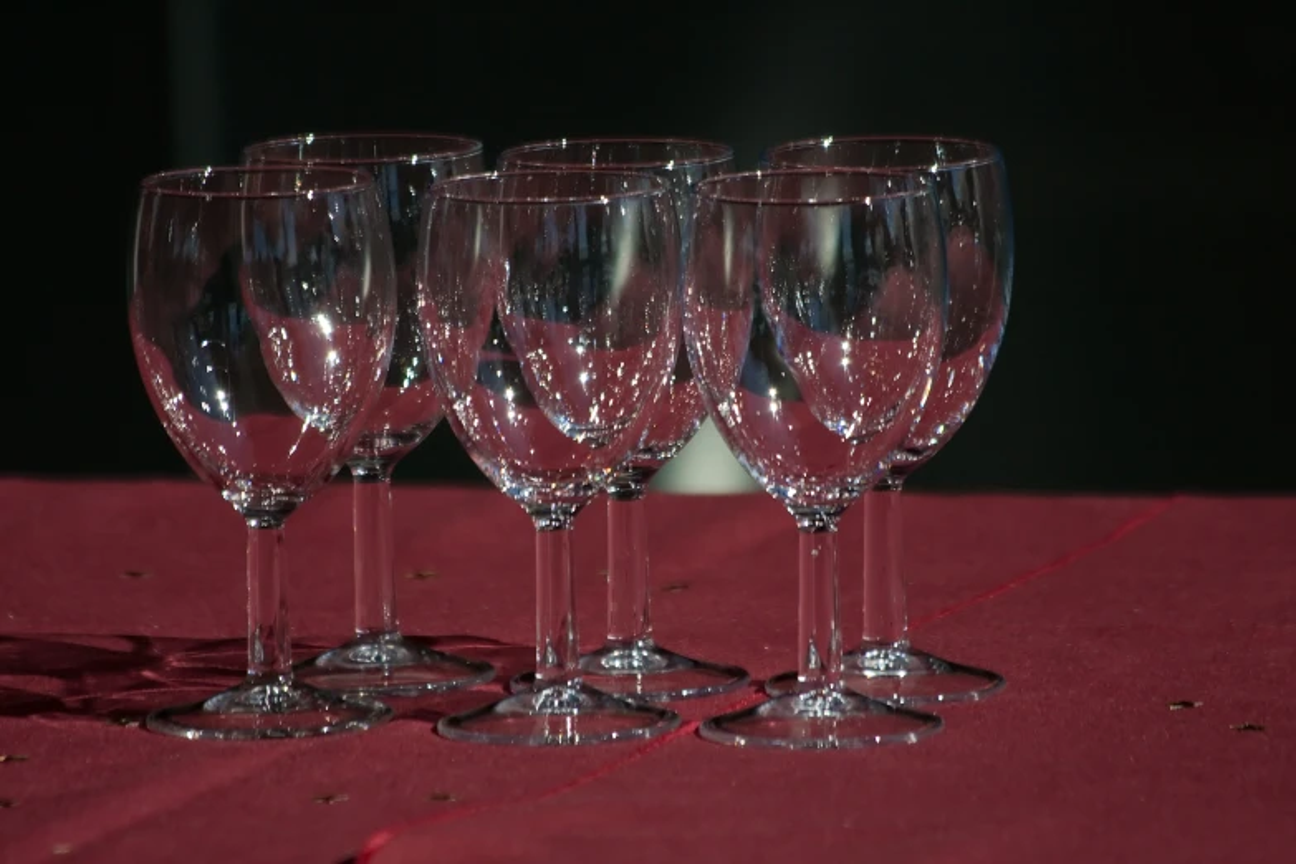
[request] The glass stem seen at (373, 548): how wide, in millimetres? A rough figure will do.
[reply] About 11 millimetres.
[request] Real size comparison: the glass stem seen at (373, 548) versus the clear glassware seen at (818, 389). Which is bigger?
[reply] The clear glassware.
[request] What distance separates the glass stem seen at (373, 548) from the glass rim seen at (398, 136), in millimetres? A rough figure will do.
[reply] About 114 millimetres.
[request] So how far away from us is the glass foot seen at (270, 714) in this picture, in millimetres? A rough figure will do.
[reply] About 874 millimetres.
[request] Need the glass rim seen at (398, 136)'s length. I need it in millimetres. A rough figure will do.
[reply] About 66 millimetres.
